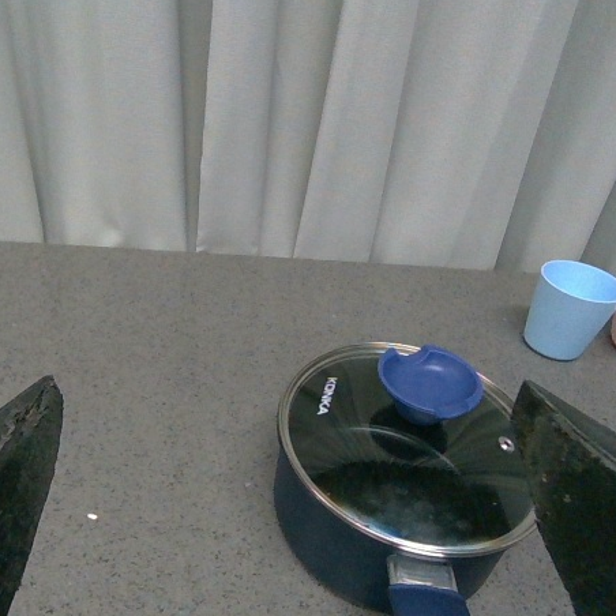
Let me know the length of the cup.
The span of the cup along its longest direction is 4.1 in.
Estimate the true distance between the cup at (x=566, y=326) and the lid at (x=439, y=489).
distance from the cup at (x=566, y=326) to the lid at (x=439, y=489) is roughly 12.6 in
